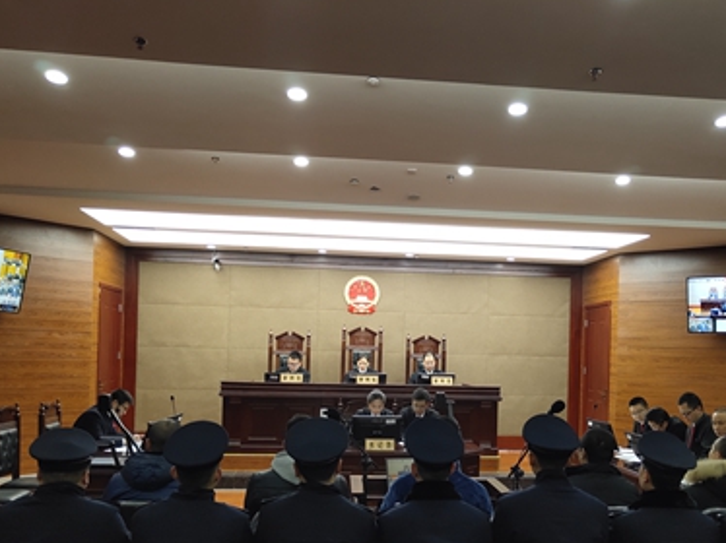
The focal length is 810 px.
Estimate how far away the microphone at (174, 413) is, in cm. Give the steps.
Edges: (174, 395), (173, 420)
Actual span across the view ≈ 24.6 cm
Span in pixels = sqrt((174 - 173)^2 + (420 - 395)^2) = 25 px
Depth = focal length * actual span / span in pixels = 810 * 24.6 / 25 = 797.0 cm
